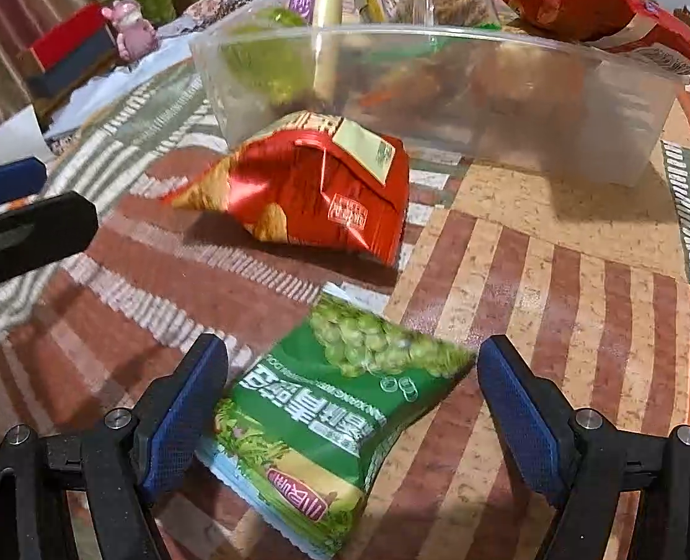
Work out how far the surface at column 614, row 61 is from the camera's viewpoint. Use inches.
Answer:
4.3
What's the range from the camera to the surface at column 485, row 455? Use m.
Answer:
0.096
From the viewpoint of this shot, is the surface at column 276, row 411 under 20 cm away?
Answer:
yes
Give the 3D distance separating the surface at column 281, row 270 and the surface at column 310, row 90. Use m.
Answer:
0.097
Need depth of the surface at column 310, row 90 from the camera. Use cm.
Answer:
18.0
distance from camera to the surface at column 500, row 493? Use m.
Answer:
0.088
